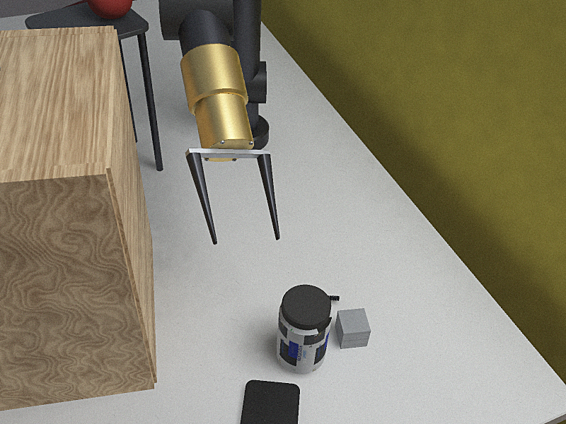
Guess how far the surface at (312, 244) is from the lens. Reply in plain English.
Around 92.7 centimeters.
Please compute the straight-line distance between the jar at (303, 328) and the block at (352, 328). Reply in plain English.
Somewhere around 11.0 centimeters.
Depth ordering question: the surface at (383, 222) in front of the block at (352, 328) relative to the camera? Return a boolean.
False
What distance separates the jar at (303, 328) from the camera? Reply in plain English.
It's roughly 68.6 centimeters from the lens.
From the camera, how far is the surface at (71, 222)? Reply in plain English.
51.3 centimeters, roughly.
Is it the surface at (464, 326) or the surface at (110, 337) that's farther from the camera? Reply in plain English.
The surface at (464, 326) is the more distant one.
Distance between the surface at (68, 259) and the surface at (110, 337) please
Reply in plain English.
Best guess: 13.7 centimeters.
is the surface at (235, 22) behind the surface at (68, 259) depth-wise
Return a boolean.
True
